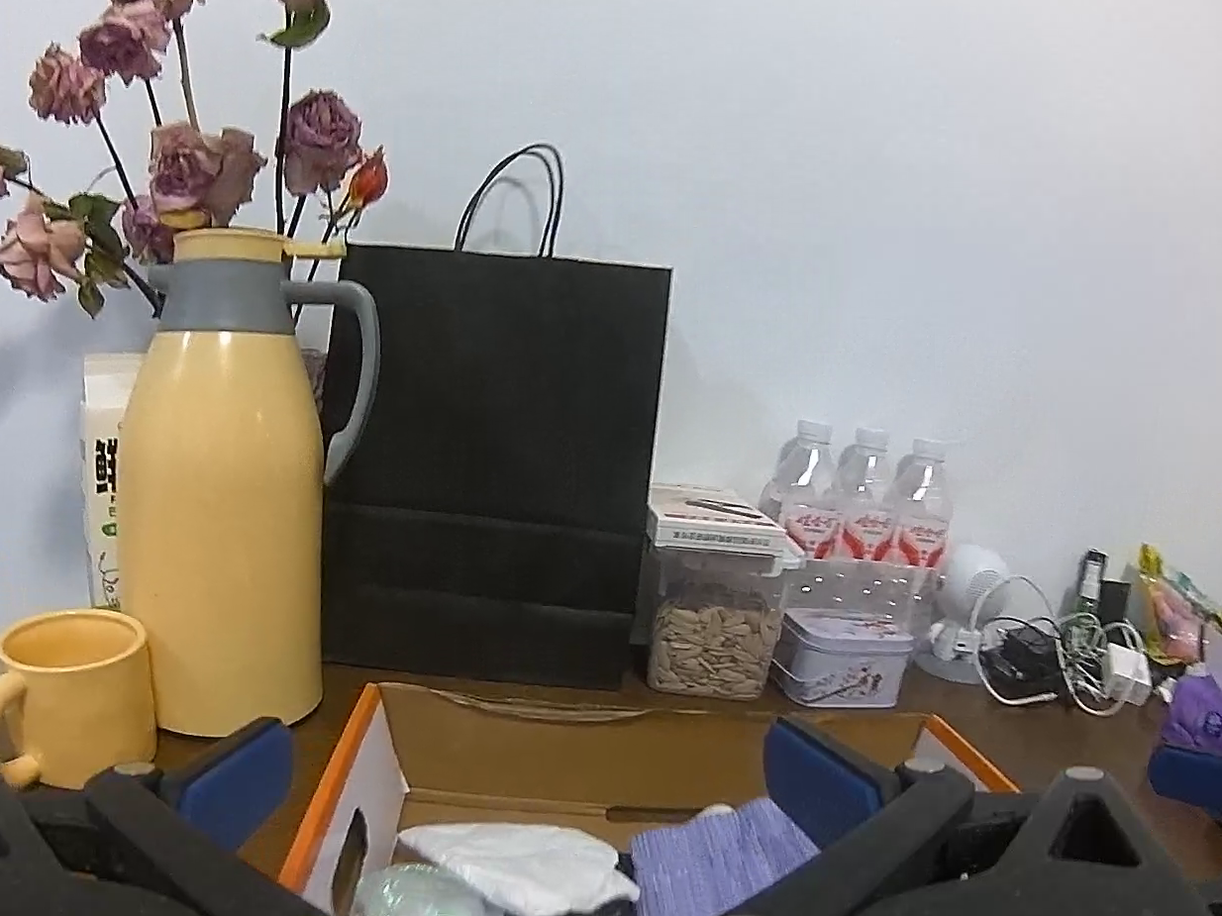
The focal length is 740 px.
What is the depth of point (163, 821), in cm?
7.7
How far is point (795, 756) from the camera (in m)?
0.124
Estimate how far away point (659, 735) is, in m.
0.387
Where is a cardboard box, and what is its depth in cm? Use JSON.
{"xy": [416, 757], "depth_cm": 38.8}
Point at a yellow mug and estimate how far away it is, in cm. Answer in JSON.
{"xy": [75, 699], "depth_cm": 33.4}
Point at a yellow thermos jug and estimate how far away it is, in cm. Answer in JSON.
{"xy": [218, 462], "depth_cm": 39.6}
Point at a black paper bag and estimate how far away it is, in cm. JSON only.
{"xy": [487, 502], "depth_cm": 55.2}
